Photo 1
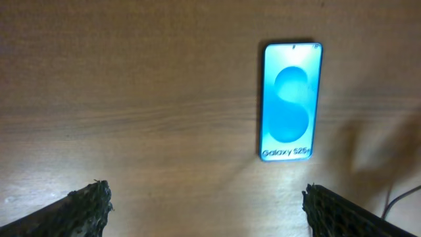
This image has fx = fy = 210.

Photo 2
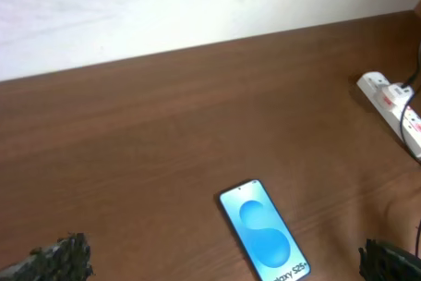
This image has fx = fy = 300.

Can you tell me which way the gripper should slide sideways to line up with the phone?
Right.
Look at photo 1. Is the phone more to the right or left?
Right.
